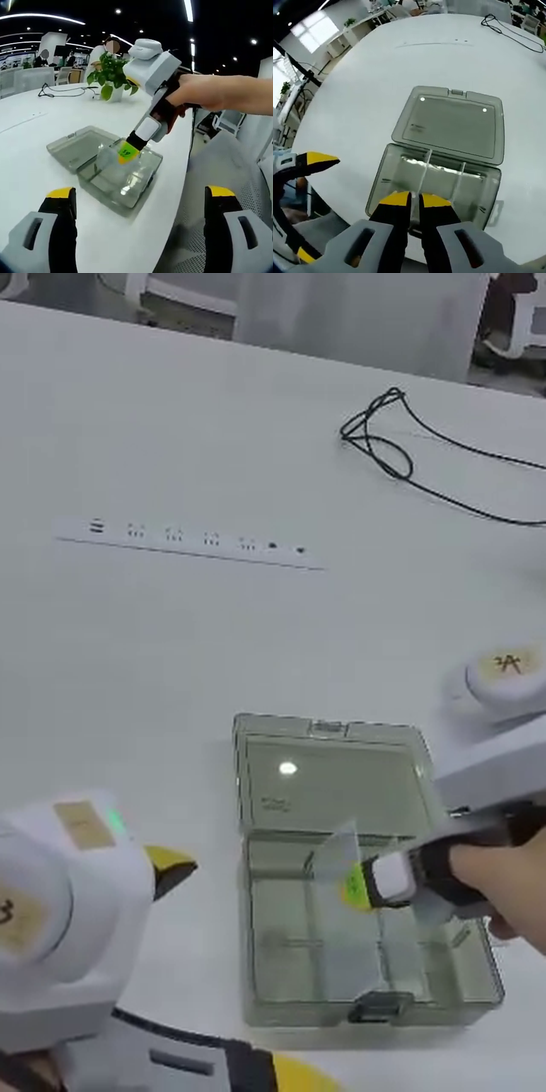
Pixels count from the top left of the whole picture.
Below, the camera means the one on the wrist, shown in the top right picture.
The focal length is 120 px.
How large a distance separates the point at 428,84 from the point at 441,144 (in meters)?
0.153

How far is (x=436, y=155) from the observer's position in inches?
6.05

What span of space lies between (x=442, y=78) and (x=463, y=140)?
0.532 feet

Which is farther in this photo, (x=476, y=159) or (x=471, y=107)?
(x=471, y=107)

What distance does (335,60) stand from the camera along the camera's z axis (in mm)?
3005

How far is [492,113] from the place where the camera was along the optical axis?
0.158m

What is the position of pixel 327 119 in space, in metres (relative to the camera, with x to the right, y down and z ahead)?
(-0.278, -0.058, 0.336)

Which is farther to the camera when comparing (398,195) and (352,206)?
(352,206)

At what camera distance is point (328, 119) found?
33.4 centimetres

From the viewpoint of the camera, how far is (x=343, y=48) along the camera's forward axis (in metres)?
3.031

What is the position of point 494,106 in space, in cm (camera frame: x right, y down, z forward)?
(14.0, -5.2, 16.0)

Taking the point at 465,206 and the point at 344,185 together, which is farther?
the point at 344,185

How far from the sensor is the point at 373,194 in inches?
6.00

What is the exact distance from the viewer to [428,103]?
20.0cm

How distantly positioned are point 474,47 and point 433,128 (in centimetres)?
32.7

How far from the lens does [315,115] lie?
39.4cm

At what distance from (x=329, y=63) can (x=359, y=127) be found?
515.5 cm
